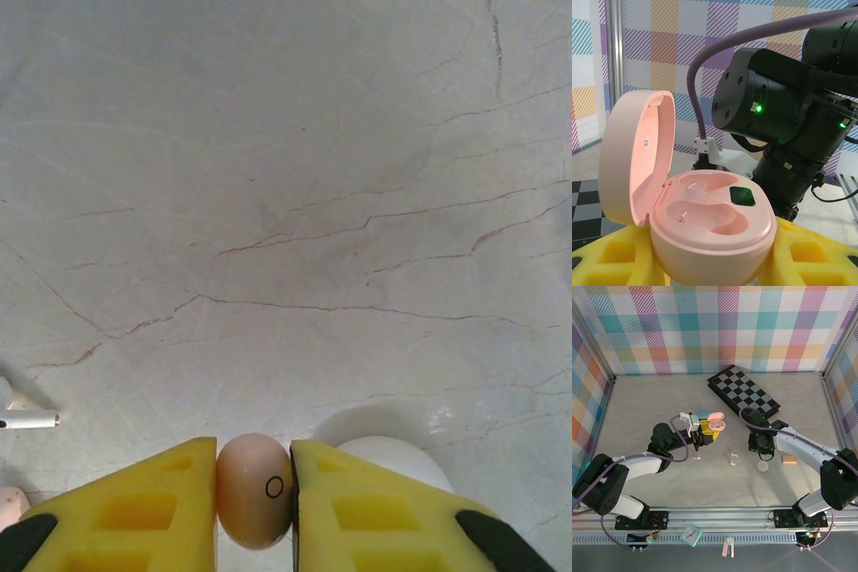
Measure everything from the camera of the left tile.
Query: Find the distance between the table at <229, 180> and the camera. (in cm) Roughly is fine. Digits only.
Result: 15
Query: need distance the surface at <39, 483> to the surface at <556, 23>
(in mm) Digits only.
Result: 232
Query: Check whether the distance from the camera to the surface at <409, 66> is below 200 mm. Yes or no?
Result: yes
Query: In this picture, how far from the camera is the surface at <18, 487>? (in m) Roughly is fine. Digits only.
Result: 0.17
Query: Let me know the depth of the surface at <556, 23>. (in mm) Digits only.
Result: 145
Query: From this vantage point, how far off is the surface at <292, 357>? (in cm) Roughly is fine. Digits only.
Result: 16
